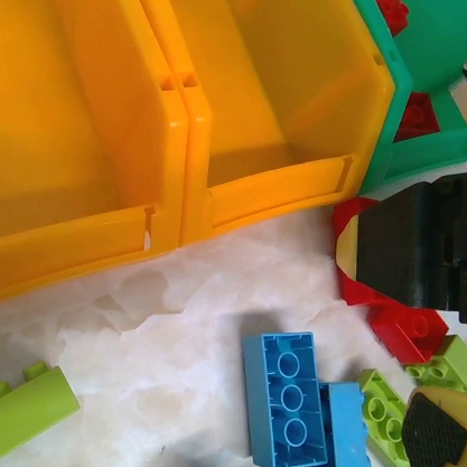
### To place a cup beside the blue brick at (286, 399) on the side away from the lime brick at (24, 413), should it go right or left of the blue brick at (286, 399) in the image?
right

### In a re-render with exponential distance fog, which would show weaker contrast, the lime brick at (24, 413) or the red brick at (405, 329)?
the red brick

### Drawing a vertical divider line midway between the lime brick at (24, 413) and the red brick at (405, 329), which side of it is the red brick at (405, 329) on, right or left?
right

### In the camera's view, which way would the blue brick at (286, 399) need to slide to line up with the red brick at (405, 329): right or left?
right

